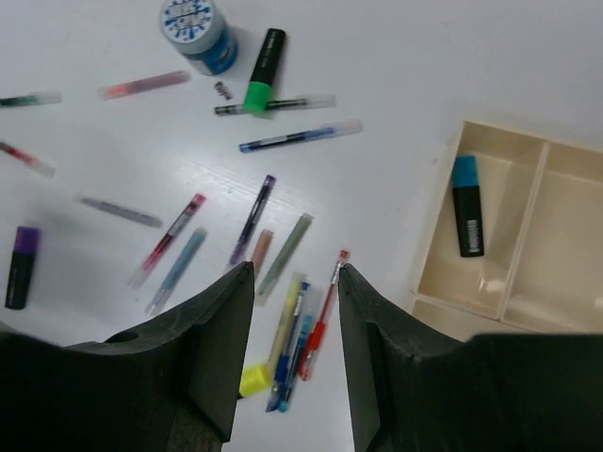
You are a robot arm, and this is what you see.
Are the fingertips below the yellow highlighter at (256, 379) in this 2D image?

No.

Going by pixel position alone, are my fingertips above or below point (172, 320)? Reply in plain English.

The fingertips appear above point (172, 320) in the 2D image.

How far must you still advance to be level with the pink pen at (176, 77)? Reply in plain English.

Measured along the approach axis, the fingertips are short of the pink pen at (176, 77) by 352 mm.

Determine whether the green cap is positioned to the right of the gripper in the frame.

no

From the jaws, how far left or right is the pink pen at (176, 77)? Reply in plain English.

The horizontal offset in the image from the tool tip to the pink pen at (176, 77) is 163 mm to the left.

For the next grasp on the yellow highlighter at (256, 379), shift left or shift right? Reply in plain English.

Relative to my fingers, the yellow highlighter at (256, 379) is on my left.

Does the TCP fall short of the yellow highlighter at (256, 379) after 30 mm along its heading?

yes

